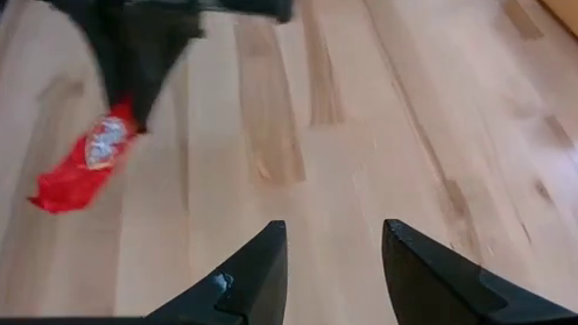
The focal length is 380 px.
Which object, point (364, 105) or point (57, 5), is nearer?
point (57, 5)

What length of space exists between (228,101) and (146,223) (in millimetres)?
122

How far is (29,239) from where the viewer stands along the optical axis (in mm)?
262

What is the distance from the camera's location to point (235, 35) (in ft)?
1.24

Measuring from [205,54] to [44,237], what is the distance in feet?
0.66

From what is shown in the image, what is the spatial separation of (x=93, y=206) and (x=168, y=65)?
0.374 ft

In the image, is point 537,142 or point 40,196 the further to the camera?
point 537,142

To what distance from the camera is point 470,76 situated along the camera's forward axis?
1.107 ft

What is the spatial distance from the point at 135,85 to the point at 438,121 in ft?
0.75

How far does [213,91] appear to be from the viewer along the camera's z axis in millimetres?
335

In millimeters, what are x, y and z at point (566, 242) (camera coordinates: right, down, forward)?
(190, 55, 246)

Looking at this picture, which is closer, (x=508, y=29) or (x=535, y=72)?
(x=535, y=72)

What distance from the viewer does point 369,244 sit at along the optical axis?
252 millimetres

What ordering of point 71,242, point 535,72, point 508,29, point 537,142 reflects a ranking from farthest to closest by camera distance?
point 508,29 > point 535,72 > point 537,142 > point 71,242

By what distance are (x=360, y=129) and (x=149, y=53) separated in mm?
164

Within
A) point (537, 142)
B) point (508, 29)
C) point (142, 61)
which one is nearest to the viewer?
point (142, 61)

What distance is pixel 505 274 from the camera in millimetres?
236

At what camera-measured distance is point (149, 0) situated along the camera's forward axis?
0.707 feet

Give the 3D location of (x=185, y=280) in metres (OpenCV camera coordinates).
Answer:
(-0.065, 0.075, 0.242)

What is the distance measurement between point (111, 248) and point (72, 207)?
0.177 ft

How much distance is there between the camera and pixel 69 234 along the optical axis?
0.864ft

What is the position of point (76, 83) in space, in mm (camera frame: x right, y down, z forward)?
(-186, -69, 345)

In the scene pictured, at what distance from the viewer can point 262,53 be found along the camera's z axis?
0.36 meters
